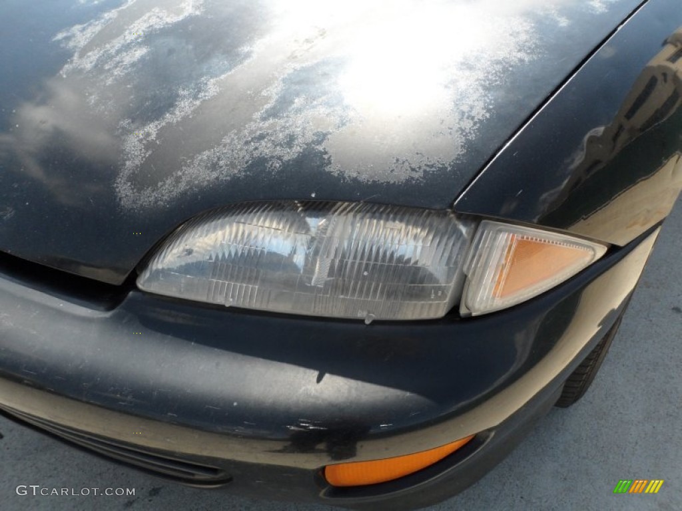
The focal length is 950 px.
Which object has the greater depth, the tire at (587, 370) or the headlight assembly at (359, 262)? The tire is more distant.
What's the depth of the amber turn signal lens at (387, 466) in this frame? Approximately 121.4 cm.
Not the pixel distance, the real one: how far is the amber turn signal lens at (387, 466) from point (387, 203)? 33.8 cm
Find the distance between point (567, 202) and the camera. Depth: 121.7 cm.
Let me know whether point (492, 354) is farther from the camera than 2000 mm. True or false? False
